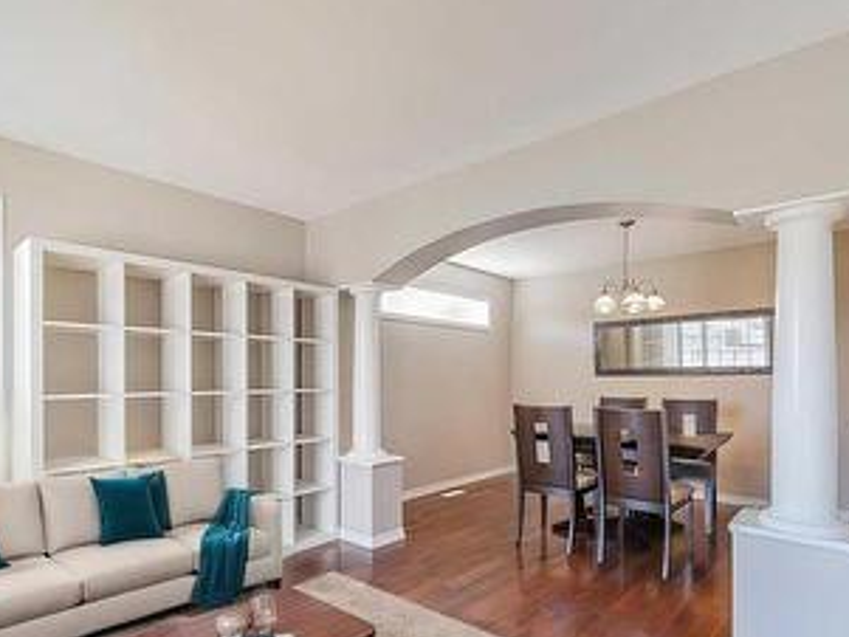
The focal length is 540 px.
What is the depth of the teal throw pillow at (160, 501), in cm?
315.4
